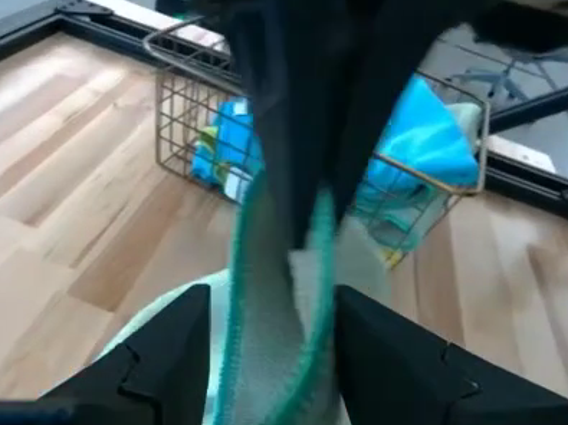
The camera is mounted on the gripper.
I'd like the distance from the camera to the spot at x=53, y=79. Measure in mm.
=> 508 millimetres.
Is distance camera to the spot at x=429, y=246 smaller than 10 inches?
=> No.
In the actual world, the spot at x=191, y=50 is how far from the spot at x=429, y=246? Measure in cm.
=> 39.9 centimetres.
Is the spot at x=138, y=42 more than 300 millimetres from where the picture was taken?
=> Yes.
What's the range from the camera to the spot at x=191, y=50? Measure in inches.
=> 24.8 inches.
